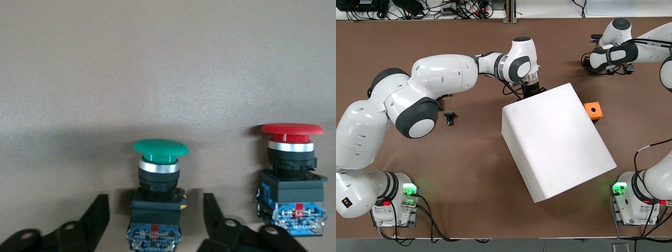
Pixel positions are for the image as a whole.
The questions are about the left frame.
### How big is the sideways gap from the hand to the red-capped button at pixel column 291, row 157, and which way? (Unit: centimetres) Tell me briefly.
Close to 9.4 centimetres right.

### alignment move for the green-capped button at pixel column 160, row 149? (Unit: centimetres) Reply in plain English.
Needs 0.5 centimetres right and 4.8 centimetres up to point at the green-capped button at pixel column 160, row 149.

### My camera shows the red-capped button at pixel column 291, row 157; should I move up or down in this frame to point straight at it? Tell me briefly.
Up, toward the red-capped button at pixel column 291, row 157.

